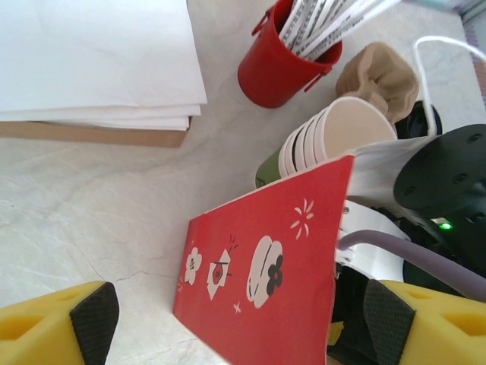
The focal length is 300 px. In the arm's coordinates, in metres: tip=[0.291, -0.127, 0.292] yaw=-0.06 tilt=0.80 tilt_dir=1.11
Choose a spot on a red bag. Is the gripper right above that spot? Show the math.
Red bag: pixel (255, 296)
Where the gripper would land: (148, 274)
Offset right in the image ≈ 0.041 m
Offset up in the image ≈ -0.009 m
Image right, in the arm's axes = (cos(yaw), sin(yaw)) = (cos(-0.06), sin(-0.06)) = (0.998, -0.060)
Image up, in the arm's axes = (-sin(yaw), cos(yaw)) = (0.060, 0.998)
Move = offset right × image right + offset up × image up = 0.041 × (0.998, -0.060) + (-0.009) × (0.060, 0.998) = (0.040, -0.011) m
Goal = tip + move = (0.291, -0.127) + (0.040, -0.011) = (0.331, -0.138) m
Distance to move = √(0.040² + (-0.011)²) = 0.041 m
Lined up (within 0.02 m)? 0.041 ≥ 0.02, so no
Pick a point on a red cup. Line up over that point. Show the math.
Red cup: pixel (272, 74)
Where the gripper would land: (148, 274)
Offset right in the image ≈ 0.123 m
Offset up in the image ≈ 0.240 m
Image right, in the arm's axes = (cos(yaw), sin(yaw)) = (cos(-0.06), sin(-0.06)) = (0.998, -0.060)
Image up, in the arm's axes = (-sin(yaw), cos(yaw)) = (0.060, 0.998)
Move = offset right × image right + offset up × image up = 0.123 × (0.998, -0.060) + 0.240 × (0.060, 0.998) = (0.137, 0.232) m
Goal = tip + move = (0.291, -0.127) + (0.137, 0.232) = (0.428, 0.105) m
Distance to move = √(0.137² + 0.232²) = 0.269 m
Lined up already (within 0.02 m)? 0.269 ≥ 0.02, so no
